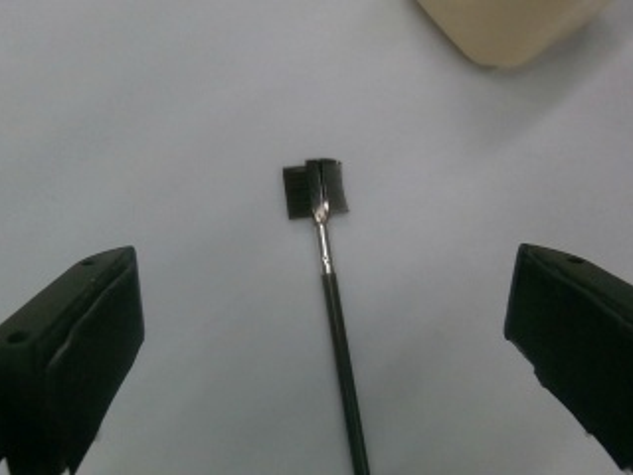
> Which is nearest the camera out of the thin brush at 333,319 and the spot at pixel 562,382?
The spot at pixel 562,382
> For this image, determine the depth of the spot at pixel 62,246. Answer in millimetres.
Around 169 mm
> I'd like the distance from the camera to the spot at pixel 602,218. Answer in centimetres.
Around 19.6 cm
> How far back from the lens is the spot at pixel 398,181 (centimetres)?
Around 19.0 cm
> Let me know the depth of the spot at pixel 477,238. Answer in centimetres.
Around 18.8 cm
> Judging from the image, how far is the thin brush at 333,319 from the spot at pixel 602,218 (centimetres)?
Around 12.6 cm
